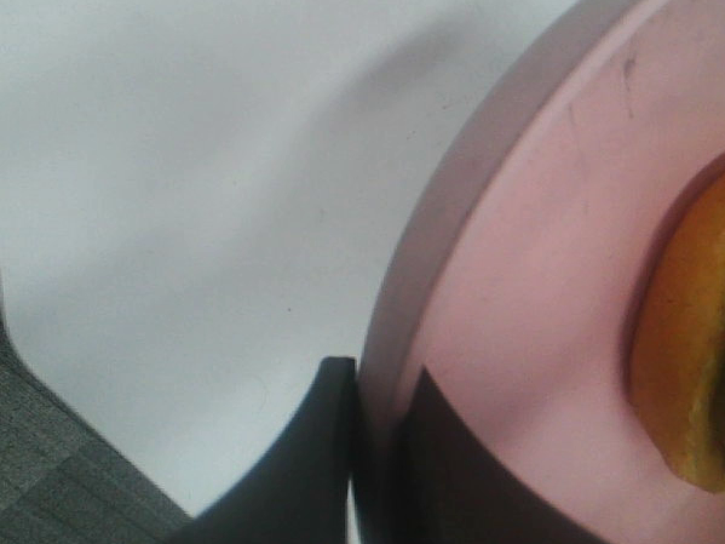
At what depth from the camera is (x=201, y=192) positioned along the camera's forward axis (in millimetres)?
221

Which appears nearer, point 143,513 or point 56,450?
point 56,450

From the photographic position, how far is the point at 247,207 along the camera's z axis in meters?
0.232

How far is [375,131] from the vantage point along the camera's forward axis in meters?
0.250

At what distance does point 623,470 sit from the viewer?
0.145 metres

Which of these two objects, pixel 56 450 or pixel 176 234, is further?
pixel 56 450

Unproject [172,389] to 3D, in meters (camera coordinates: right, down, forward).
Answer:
(-0.075, 0.046, 0.243)

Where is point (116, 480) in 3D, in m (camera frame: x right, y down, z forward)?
(-0.403, 0.341, 1.024)

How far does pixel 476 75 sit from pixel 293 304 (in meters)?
0.130

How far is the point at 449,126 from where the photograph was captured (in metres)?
0.269

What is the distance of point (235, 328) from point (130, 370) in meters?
0.042

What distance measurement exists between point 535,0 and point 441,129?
73mm

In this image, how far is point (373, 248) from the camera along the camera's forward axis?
271 mm

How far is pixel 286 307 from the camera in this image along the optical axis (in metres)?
0.257

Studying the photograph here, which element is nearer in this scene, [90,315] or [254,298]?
[90,315]

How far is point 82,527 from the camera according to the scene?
3.333 feet

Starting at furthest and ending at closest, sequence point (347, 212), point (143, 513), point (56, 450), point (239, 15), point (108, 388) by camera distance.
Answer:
point (143, 513), point (56, 450), point (347, 212), point (108, 388), point (239, 15)

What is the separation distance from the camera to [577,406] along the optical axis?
13.5 cm

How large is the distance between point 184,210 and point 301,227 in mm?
49

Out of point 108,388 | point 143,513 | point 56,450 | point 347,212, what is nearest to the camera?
point 108,388

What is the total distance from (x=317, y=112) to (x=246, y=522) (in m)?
0.189

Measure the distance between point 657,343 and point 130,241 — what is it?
16.9 cm

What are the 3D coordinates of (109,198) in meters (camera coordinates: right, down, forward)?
(-0.085, -0.025, 0.205)
